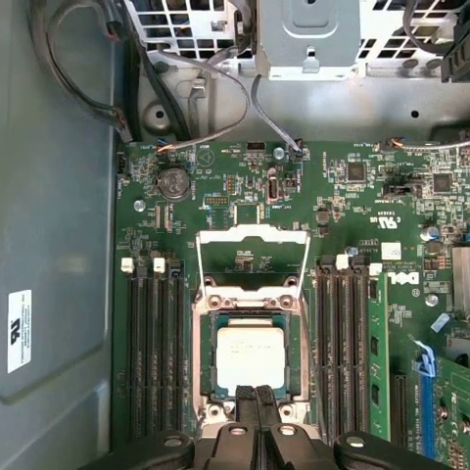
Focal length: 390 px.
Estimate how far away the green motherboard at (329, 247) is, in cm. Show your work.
True size ≈ 19.5 cm
Edge pixels: (328, 438), (330, 142)
Size in the image = √((330 − 328)² + (438 − 142)²) = 296 px
Depth = focal length × true size / size in the image = 390 × 19.5 / 296 = 25.7 cm
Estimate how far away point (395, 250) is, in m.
0.258
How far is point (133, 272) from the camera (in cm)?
24.8
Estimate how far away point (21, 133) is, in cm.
15.3
